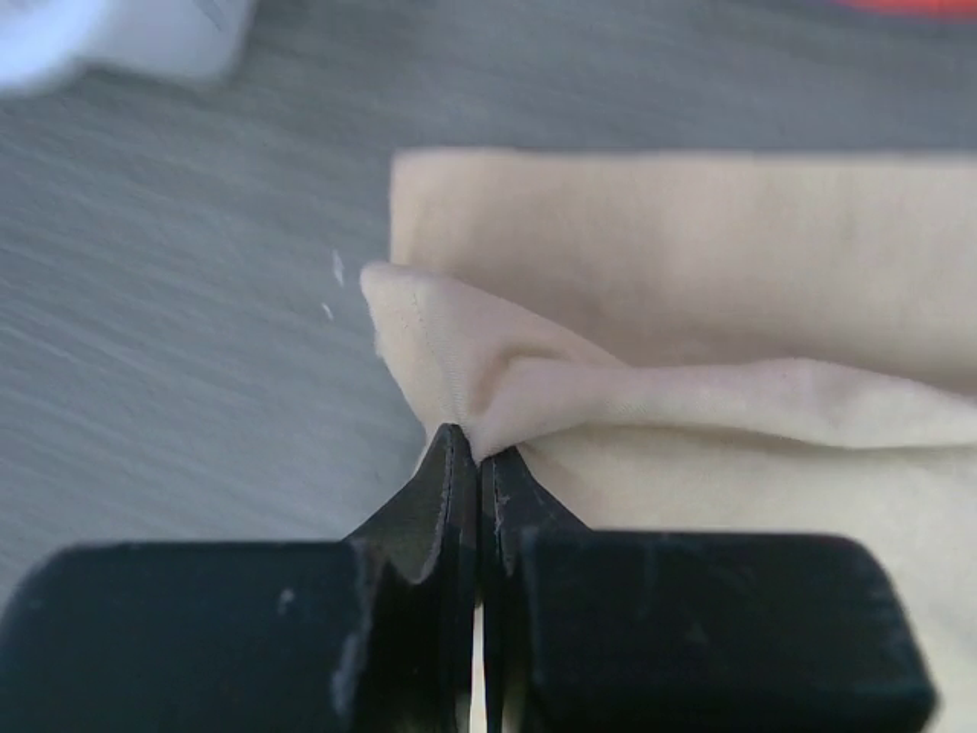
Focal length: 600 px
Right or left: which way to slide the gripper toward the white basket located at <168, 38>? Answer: left
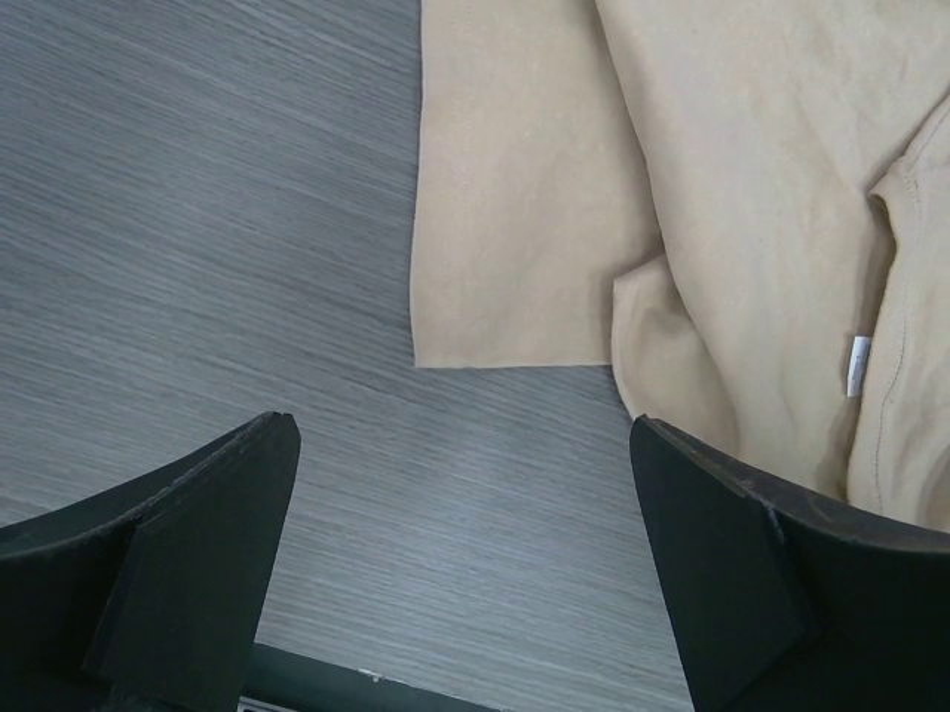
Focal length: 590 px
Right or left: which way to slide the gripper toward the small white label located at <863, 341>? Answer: right
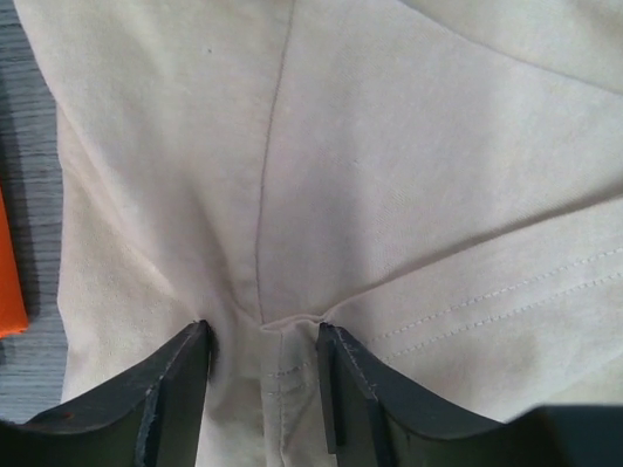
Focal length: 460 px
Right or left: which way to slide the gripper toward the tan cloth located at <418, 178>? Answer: right
